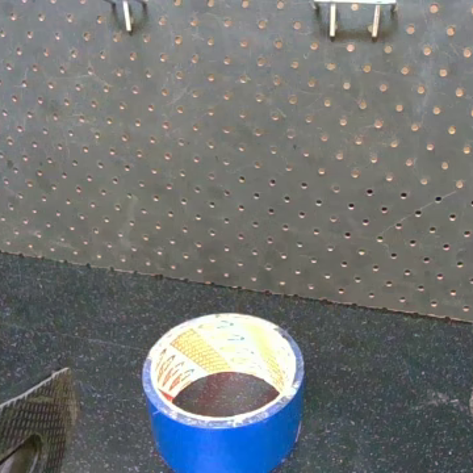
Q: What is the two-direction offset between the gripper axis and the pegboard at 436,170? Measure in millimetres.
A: Right 114 mm, down 30 mm
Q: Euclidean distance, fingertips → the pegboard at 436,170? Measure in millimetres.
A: Roughly 258 mm
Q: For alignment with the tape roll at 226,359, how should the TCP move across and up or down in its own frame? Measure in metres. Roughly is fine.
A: Left 0.04 m, down 0.14 m
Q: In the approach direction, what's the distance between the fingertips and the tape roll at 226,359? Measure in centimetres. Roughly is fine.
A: Roughly 15 cm
